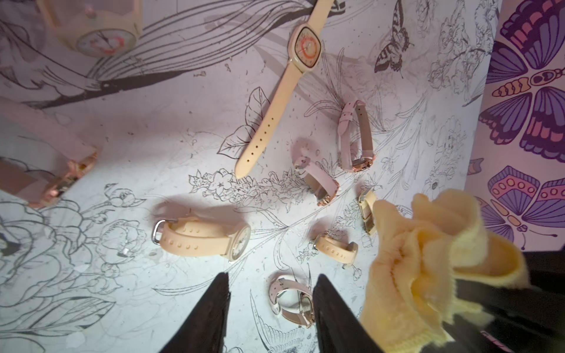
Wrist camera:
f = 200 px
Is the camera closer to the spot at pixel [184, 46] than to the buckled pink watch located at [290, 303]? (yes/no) Yes.
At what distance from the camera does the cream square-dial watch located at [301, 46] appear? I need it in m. Maybe 0.182 metres.
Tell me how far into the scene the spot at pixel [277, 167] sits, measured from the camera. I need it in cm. Estimated at 20.1 centimetres.
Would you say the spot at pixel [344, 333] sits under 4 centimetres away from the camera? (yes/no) No.
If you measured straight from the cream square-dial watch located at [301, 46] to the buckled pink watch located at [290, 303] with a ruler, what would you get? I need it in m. Roughly 0.270 metres in a straight line.
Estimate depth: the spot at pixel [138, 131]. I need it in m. Around 0.138 metres.
